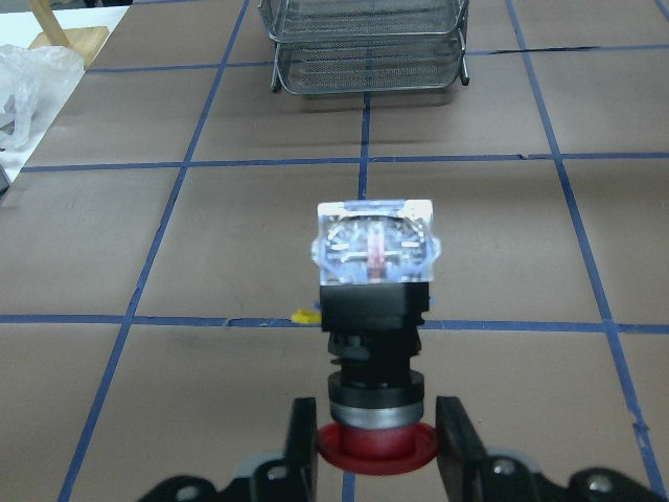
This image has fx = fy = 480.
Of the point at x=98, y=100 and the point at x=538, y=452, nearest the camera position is the point at x=538, y=452.
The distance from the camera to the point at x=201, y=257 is 54.6 cm.
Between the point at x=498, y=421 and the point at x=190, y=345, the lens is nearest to the point at x=498, y=421.
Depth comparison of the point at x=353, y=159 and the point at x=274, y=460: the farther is the point at x=353, y=159.
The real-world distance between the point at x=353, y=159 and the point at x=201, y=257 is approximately 22.9 cm.
